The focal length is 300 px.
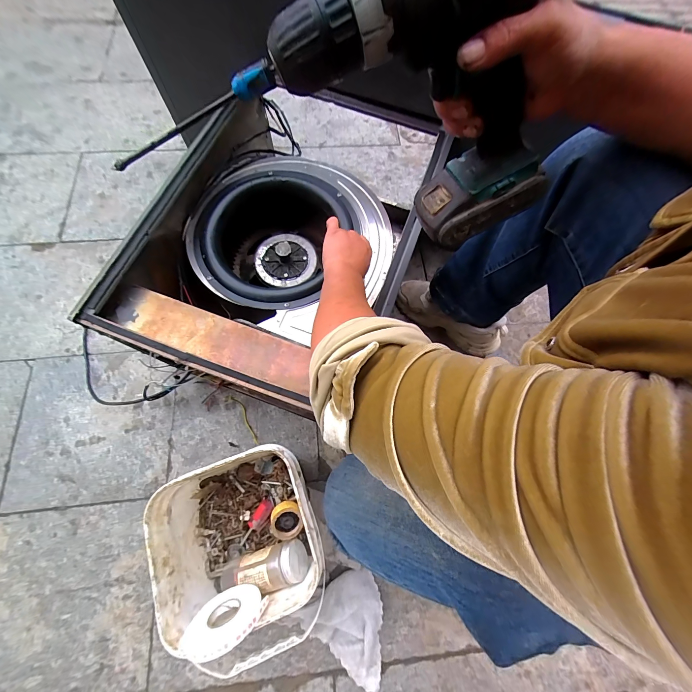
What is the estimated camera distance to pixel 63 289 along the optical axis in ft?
2.438

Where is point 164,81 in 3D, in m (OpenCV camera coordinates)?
(-0.418, -0.610, 0.692)

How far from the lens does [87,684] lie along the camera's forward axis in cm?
50.5

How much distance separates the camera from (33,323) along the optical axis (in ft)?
2.346

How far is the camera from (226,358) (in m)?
0.421

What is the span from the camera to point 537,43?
18.4 centimetres

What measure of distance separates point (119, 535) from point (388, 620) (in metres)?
0.524

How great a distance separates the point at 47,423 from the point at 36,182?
2.420ft

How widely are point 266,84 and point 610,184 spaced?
32.0 centimetres

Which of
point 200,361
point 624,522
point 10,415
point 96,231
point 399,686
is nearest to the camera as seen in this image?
point 624,522

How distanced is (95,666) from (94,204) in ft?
3.471

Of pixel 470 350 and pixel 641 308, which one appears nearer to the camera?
pixel 641 308

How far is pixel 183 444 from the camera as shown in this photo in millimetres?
624

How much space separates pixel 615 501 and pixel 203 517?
598mm

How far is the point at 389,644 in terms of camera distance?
52.3cm

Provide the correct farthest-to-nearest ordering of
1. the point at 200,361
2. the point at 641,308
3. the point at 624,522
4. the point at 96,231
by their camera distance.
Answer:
the point at 96,231 → the point at 200,361 → the point at 641,308 → the point at 624,522

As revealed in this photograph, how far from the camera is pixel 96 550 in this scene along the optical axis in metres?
0.563

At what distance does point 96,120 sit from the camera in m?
0.999

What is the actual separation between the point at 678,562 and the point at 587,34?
0.281 metres

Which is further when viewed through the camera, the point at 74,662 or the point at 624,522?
the point at 74,662

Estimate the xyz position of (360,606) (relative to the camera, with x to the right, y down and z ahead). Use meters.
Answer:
(0.025, 0.453, 0.522)

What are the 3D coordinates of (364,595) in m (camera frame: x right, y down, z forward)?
(0.033, 0.440, 0.529)

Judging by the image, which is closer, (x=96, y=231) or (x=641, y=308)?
(x=641, y=308)
